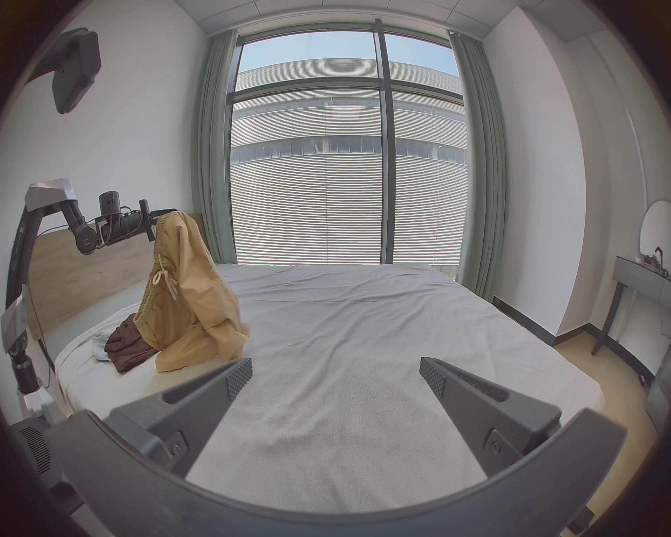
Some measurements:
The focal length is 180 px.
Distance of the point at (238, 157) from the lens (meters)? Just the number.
1.39
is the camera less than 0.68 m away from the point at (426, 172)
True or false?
false
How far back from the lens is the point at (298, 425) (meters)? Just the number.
0.29
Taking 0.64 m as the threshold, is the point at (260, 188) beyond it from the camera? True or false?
true
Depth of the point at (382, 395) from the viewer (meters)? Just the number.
0.35
